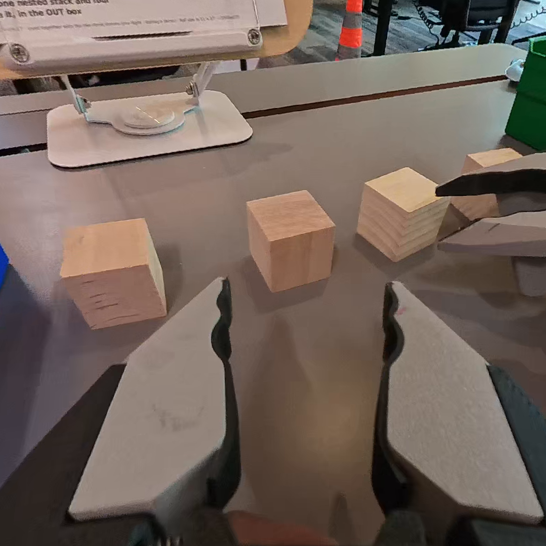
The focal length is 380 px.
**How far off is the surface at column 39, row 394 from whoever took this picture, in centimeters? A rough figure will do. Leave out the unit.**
24

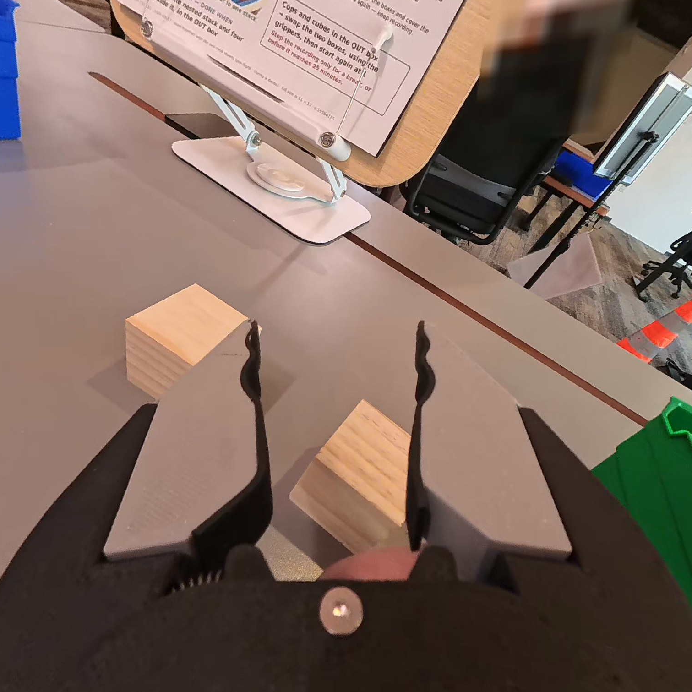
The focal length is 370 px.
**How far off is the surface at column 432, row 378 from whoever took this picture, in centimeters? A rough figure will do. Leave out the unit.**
10

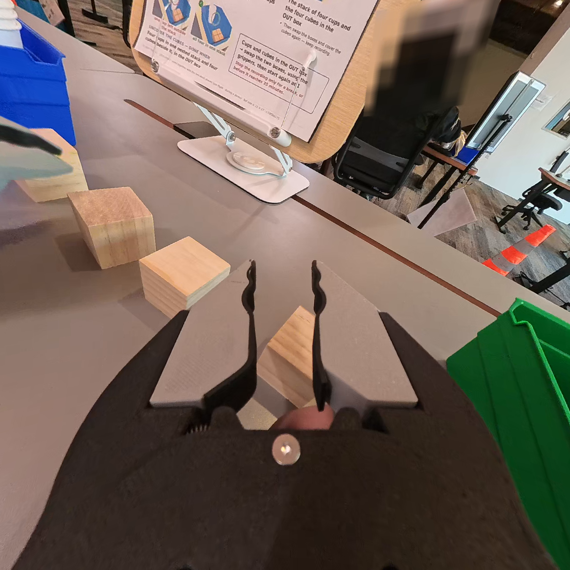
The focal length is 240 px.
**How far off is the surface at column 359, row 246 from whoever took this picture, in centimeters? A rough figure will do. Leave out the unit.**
40

